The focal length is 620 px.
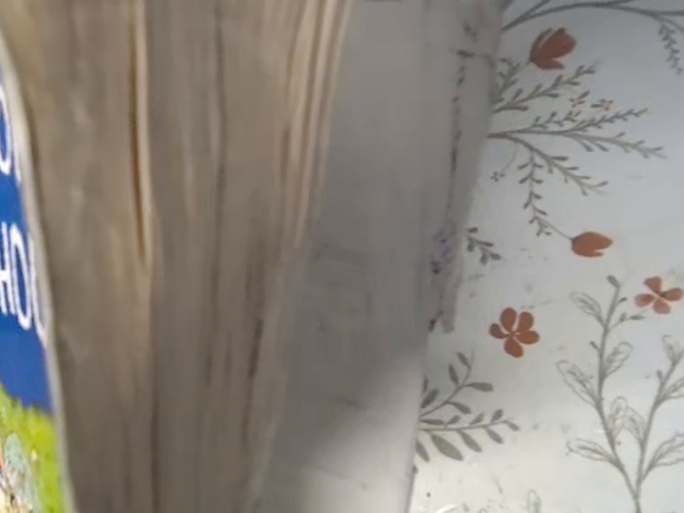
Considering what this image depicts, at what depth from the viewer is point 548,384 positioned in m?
0.266

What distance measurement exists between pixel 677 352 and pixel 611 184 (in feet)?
0.195

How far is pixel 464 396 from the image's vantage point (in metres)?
0.275

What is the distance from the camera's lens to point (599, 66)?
0.276 meters

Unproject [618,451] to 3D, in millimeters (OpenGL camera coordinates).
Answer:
(92, -65, -255)

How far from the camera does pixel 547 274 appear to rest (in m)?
0.271

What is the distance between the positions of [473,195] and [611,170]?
4.6cm

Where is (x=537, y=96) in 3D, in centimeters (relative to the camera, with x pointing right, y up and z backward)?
(7.1, 5.9, -28.2)

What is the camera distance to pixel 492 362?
0.896 ft

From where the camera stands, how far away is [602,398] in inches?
10.19

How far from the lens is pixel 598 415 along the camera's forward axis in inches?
10.17

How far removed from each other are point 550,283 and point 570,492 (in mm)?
73

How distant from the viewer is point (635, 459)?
25.3 centimetres

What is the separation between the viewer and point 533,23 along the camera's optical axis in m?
0.286

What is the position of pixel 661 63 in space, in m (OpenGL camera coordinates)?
(0.107, 0.064, -0.269)
